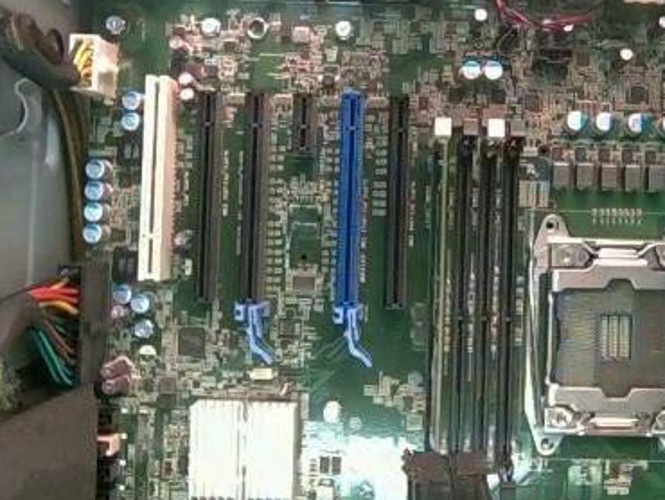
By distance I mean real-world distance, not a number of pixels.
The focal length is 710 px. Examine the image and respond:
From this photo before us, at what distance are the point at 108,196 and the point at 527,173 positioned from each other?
0.183 metres

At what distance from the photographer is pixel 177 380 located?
0.321 metres

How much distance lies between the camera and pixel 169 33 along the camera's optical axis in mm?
316

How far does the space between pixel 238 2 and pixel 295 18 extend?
0.087 ft

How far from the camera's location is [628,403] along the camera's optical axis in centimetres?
29.5

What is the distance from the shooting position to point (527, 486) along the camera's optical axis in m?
0.307

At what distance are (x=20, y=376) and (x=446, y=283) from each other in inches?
6.82

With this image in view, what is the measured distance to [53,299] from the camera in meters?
0.286

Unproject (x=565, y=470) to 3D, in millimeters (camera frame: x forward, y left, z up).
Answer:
(304, -101, -96)

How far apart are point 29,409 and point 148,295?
0.077 metres

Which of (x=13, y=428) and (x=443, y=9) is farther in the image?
(x=443, y=9)

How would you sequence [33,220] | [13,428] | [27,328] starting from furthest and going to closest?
[33,220] > [27,328] > [13,428]

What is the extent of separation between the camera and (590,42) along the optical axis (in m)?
0.296

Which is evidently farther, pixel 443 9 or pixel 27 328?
pixel 443 9

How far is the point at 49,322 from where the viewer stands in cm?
28.4

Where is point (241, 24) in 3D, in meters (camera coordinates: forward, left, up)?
(0.313, 0.040, 0.100)

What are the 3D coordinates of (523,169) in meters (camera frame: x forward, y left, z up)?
(0.301, -0.084, 0.035)

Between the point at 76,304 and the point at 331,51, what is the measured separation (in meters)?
0.150

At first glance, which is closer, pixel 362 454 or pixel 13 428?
pixel 13 428

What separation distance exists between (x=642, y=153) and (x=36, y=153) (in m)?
0.253

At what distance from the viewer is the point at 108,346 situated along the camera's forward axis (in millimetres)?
323

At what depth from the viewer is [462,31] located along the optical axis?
0.991ft

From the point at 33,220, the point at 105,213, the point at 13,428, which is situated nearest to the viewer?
the point at 13,428
